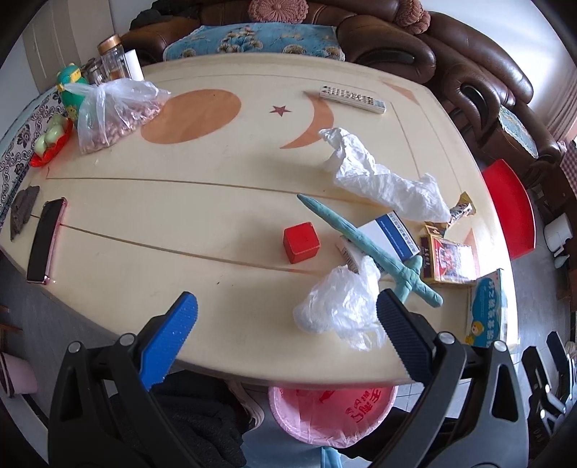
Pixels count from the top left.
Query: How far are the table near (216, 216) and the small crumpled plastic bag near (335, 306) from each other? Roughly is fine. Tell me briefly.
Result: roughly 175 millimeters
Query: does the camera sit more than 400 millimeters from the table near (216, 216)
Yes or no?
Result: no
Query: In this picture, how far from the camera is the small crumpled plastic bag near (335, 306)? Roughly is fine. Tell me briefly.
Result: 167 millimeters from the camera.
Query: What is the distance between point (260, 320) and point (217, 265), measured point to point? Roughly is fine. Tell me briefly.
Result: roughly 76 millimeters
